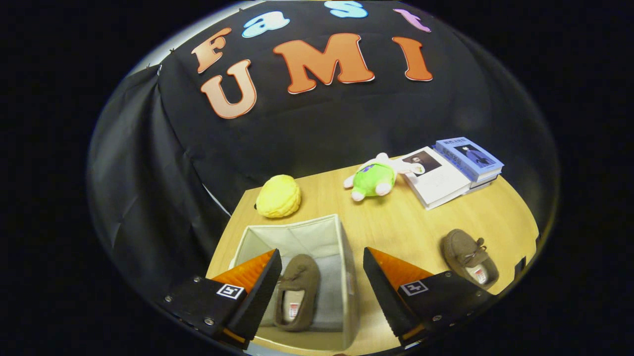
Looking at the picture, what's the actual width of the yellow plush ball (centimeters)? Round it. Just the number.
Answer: 14
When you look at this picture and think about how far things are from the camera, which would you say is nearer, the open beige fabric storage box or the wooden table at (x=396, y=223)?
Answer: open beige fabric storage box
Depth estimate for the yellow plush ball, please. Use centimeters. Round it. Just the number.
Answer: 49
